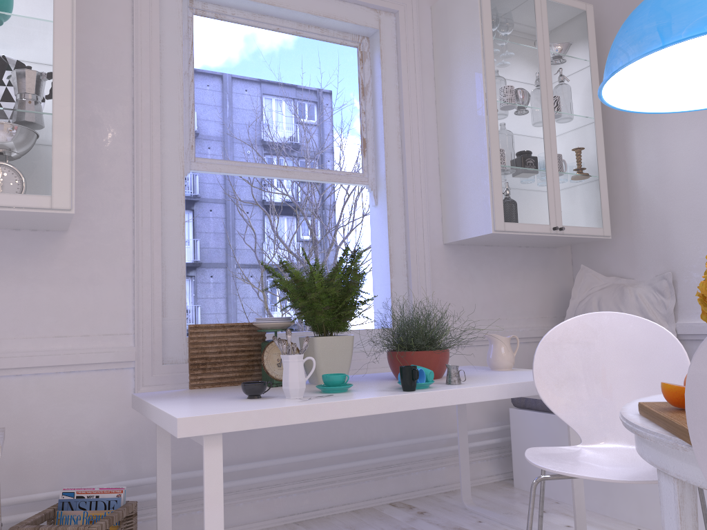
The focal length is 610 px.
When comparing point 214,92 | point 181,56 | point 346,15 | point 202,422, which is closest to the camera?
point 202,422

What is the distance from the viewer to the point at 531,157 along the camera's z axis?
3045mm

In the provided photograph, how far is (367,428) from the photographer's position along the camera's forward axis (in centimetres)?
290

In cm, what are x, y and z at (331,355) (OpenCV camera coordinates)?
(-8, 33, 221)

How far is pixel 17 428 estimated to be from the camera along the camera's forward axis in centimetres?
223

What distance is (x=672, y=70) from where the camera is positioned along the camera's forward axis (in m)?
1.76

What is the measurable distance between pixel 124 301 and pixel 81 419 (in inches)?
18.7

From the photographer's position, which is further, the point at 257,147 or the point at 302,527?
the point at 257,147

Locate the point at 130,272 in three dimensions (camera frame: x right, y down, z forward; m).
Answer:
(-0.90, 0.03, 2.47)

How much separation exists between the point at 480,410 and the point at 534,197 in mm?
1147

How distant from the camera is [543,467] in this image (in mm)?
1582

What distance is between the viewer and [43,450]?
7.42ft

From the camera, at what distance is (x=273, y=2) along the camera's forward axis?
2941mm

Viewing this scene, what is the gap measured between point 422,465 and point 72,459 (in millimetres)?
1591

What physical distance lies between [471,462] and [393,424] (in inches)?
20.1

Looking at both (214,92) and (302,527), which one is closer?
(302,527)

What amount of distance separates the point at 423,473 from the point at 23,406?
1807 millimetres

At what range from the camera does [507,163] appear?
297 cm

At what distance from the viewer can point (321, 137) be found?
3.12 m

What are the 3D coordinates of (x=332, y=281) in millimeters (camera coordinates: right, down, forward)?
(-75, 58, 2180)

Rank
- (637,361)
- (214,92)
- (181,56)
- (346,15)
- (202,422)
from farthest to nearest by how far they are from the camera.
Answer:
(346,15) > (214,92) > (181,56) > (637,361) > (202,422)

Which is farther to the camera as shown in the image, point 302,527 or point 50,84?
point 302,527

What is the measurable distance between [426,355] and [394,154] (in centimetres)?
132
